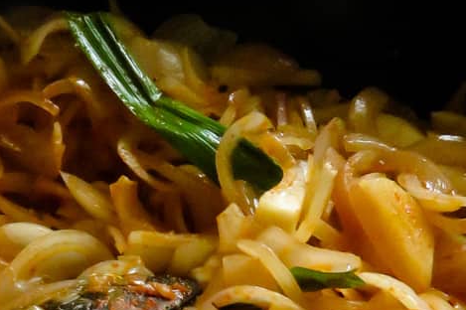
Measured from the camera, the chopped green herb near column 166, row 108 is 412 millimeters away.
Measured from the camera, the point at column 436, row 265 is 381 millimeters away.
Measured from the camera, the point at column 213, row 255 is 386 millimeters away.
Measured from the camera, the point at column 451, row 276 is 381 millimeters away.
Measured from the camera, the point at column 295, row 144 is 402 millimeters away.
